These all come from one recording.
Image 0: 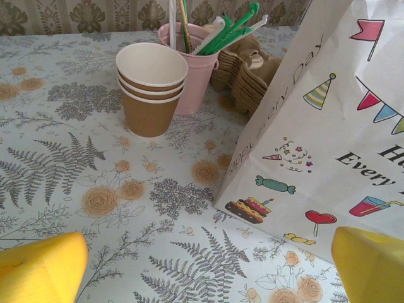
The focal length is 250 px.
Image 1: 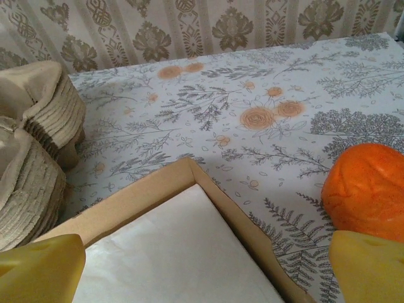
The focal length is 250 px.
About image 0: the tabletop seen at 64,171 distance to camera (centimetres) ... 31.4
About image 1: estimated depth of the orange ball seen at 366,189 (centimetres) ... 16.1
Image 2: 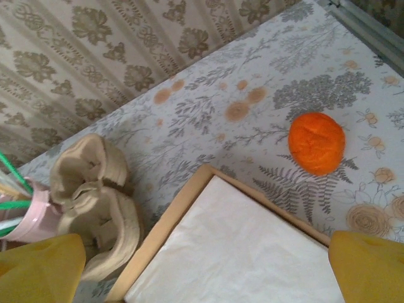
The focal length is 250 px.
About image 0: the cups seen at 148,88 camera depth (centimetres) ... 28.2
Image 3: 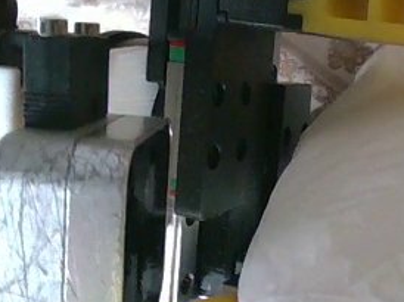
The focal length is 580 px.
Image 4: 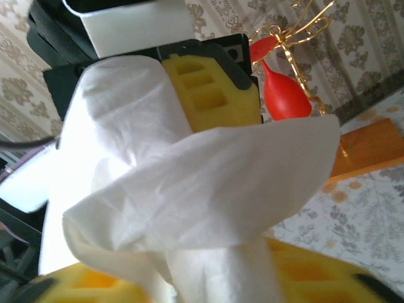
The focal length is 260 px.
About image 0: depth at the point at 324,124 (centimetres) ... 18.6
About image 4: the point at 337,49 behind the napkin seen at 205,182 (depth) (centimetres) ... 57.8
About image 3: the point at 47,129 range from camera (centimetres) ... 9.1
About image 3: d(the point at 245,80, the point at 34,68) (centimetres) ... 7.5
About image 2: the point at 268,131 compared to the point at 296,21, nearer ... point at 268,131
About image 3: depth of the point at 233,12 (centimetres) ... 13.8
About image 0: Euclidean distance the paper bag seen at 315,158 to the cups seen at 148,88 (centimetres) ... 19.2
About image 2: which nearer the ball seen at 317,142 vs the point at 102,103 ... ball seen at 317,142
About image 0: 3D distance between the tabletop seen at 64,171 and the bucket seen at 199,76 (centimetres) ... 22.9
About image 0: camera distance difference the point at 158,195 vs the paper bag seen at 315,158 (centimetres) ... 11.7
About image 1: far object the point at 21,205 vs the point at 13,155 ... point at 13,155
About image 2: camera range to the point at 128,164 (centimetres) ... 46.4
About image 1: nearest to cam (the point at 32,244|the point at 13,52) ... point at 32,244
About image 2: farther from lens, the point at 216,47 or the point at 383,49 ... point at 216,47
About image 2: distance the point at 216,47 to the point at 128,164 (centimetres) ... 31.0
